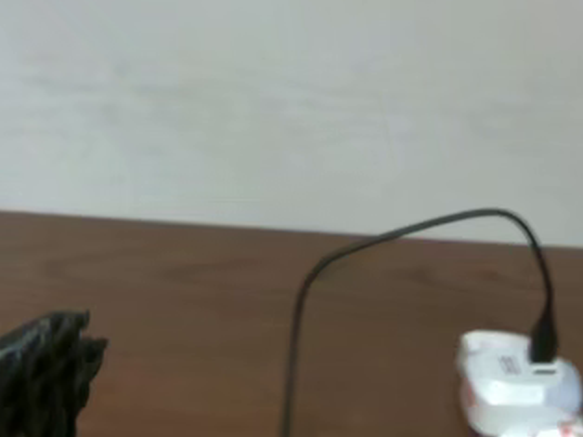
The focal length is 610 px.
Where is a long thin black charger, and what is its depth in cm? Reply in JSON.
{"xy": [546, 341], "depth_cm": 36.3}
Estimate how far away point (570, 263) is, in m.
0.613
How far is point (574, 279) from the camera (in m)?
0.579
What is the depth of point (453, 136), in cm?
62.2
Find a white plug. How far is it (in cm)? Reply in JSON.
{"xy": [520, 395], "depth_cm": 34.5}
